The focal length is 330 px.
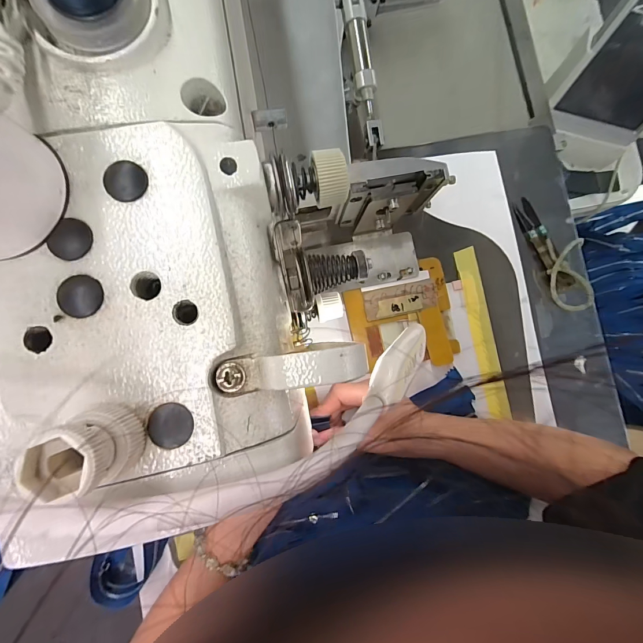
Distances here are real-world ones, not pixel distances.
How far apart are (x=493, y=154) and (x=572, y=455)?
1.098 feet

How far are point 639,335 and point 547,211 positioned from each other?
39.4cm

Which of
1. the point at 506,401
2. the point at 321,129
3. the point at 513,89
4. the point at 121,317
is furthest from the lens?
the point at 513,89

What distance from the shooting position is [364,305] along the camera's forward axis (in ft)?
1.18

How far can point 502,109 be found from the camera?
40.2 cm

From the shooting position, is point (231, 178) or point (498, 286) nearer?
point (231, 178)

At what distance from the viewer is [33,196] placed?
0.285ft

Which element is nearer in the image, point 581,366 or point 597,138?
point 581,366

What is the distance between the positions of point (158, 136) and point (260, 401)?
0.09 metres

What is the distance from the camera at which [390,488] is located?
1.117 feet

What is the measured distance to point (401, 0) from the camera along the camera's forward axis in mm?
355

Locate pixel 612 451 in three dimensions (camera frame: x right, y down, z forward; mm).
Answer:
(278, 124, 319)

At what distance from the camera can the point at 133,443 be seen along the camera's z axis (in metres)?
0.09

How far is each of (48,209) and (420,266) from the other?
332 millimetres

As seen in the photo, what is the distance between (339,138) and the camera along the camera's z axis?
0.926 feet

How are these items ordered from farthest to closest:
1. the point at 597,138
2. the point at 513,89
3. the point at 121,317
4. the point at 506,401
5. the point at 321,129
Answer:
the point at 597,138
the point at 513,89
the point at 506,401
the point at 321,129
the point at 121,317

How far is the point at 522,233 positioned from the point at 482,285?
80mm

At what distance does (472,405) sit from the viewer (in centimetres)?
36.2

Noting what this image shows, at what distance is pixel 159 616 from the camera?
1.016 feet

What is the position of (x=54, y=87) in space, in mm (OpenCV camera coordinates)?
(-80, -70, 100)

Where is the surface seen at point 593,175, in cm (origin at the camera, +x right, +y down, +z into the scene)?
(43.1, -23.1, 52.8)

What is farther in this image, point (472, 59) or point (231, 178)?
point (472, 59)

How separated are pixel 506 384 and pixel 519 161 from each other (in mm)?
261
